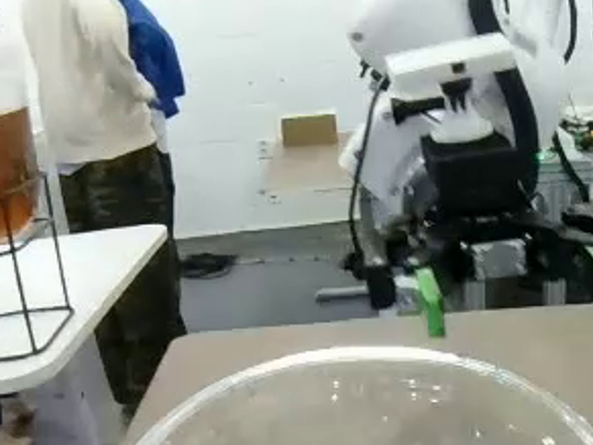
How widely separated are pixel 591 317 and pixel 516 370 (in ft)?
0.48

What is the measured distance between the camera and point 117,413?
2.23 metres

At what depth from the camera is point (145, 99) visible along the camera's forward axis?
199.1 cm

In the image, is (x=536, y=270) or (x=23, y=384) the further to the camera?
(x=23, y=384)

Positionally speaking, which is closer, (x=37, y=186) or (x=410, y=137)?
(x=410, y=137)

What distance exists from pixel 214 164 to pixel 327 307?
113.8 cm

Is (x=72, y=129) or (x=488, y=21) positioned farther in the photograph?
(x=72, y=129)

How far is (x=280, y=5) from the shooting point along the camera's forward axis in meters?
3.68

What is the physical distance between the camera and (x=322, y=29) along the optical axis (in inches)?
145.90

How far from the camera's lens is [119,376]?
7.095 ft

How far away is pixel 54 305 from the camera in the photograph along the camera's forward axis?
85.2 cm

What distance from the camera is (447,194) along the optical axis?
436 mm

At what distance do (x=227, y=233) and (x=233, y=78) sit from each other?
2.828 ft

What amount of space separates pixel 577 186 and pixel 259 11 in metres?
2.09

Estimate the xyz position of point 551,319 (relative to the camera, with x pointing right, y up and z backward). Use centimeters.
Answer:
(25.6, -9.4, -71.0)

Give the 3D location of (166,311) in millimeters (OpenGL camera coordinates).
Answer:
(-384, -252, -2135)

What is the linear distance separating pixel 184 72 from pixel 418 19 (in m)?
3.40

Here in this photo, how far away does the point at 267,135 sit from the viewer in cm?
389.5

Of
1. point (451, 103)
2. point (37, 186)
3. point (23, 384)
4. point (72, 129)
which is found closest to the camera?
point (451, 103)

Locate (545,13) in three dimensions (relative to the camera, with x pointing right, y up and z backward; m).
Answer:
(0.755, 0.673, -2.168)

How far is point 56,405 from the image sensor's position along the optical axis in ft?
8.18

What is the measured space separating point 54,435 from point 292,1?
2405 millimetres

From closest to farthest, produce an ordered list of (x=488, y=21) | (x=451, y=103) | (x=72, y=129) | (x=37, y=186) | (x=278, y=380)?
(x=278, y=380) → (x=451, y=103) → (x=488, y=21) → (x=37, y=186) → (x=72, y=129)
